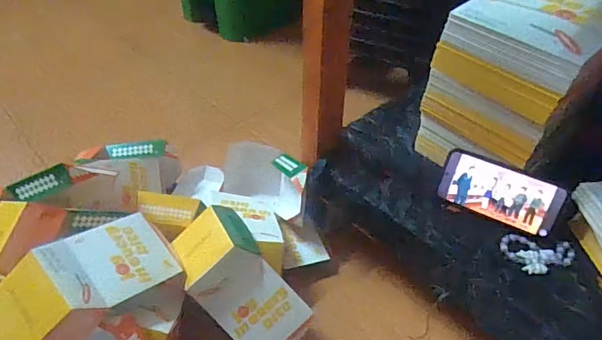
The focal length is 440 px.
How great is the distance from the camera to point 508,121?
58.5cm

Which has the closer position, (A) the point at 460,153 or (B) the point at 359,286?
(A) the point at 460,153

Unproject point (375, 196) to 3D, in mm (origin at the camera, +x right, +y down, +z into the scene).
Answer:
(111, 40, 650)

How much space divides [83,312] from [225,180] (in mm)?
383

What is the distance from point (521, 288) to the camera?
54.2cm

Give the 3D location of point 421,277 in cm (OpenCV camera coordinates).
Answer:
(17.3, 15.4, 62.7)

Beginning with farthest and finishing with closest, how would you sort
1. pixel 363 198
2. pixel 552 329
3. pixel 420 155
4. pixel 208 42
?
pixel 208 42
pixel 420 155
pixel 363 198
pixel 552 329

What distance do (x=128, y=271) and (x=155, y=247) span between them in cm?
5.3

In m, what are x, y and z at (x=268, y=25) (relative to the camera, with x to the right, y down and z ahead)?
(-0.103, -0.455, 1.376)

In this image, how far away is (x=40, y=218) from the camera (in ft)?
1.85

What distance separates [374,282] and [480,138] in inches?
11.55

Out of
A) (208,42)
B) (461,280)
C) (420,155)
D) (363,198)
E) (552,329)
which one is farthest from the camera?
(208,42)

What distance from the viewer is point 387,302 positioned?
718mm

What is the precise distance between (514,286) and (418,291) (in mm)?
136

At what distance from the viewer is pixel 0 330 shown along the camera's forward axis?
468mm

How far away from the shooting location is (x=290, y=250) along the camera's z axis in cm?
71.9

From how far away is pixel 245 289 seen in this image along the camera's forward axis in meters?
0.60

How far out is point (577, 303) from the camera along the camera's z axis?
0.52 metres

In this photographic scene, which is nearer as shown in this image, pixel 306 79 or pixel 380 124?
pixel 306 79

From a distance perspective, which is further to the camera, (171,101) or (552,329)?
(171,101)

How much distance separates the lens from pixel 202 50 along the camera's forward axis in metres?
1.34

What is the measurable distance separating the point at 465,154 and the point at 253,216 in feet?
1.11

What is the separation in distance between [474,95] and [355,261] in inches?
13.49
